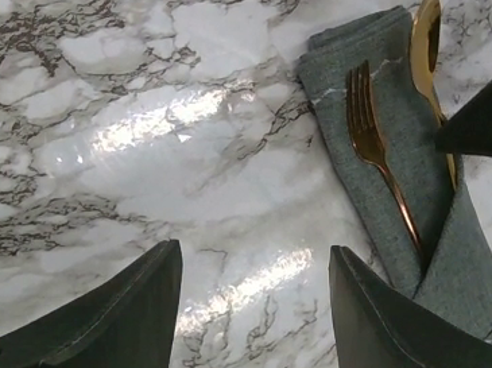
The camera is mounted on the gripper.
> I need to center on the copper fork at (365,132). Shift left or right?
right
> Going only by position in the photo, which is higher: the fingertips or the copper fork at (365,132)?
the copper fork at (365,132)
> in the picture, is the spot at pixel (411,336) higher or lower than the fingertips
lower
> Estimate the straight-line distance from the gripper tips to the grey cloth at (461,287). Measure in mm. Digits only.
228
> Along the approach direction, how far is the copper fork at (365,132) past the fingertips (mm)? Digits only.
145
